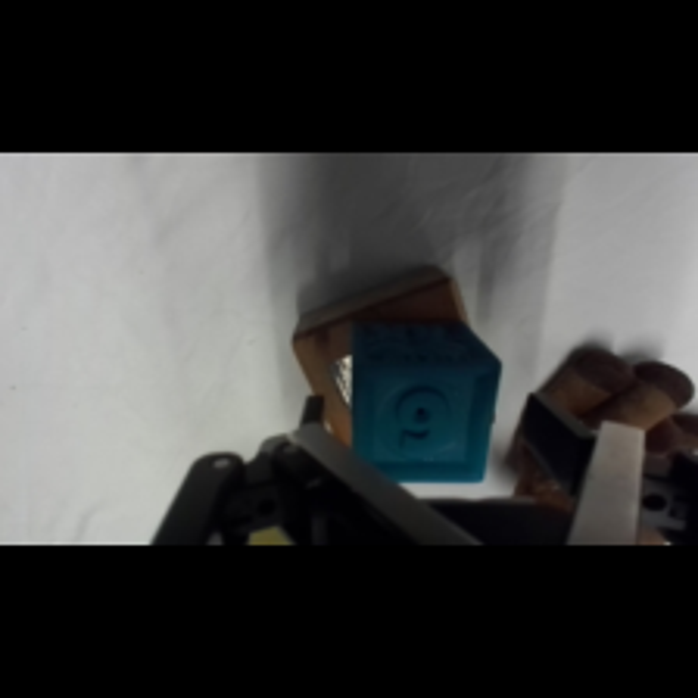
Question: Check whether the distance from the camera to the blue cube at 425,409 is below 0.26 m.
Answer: Yes.

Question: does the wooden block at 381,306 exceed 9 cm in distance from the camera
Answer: Yes.

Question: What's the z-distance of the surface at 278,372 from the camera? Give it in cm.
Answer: Approx. 23.5 cm.

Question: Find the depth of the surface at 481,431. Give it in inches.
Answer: Approx. 6.0 in.

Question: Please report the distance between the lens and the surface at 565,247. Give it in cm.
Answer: Approx. 20.8 cm.

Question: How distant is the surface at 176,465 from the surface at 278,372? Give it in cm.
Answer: Approx. 10.4 cm.

